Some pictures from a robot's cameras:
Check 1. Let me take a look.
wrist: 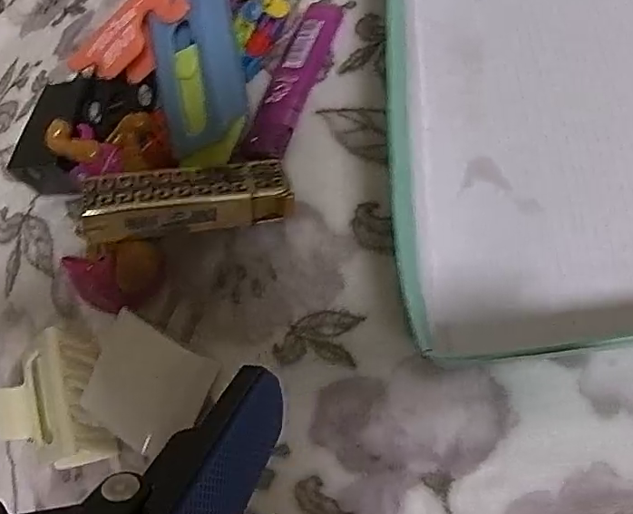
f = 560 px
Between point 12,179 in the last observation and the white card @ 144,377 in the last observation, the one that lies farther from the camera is point 12,179 in the last observation.
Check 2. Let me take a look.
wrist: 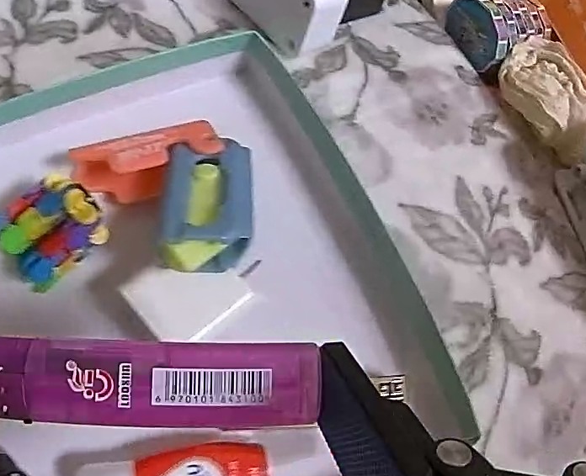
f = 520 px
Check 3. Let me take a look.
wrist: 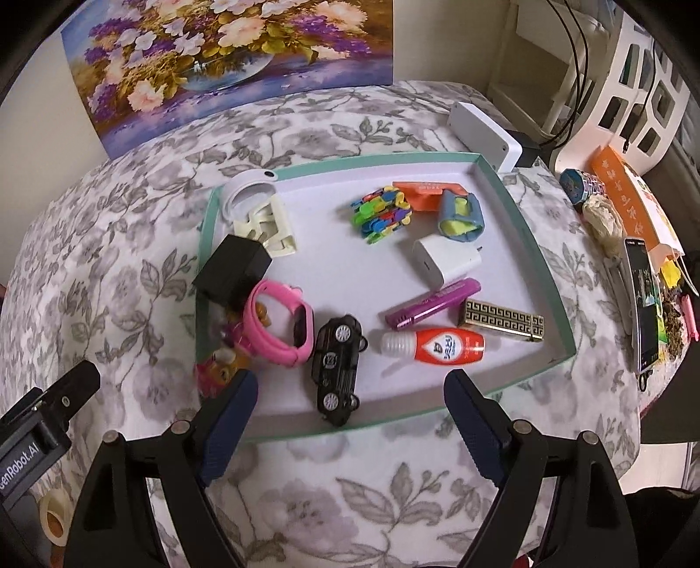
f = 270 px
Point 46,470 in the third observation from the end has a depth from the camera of 9in.
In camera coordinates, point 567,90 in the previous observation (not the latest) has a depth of 12in.
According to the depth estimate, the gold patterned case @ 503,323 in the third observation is 7in from the camera.
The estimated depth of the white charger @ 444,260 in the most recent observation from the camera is 8in.
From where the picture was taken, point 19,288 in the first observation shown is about 10in away.
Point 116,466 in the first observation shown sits 8in from the camera.
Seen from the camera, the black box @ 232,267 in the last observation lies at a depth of 7in.
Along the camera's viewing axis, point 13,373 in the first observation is 10in out.
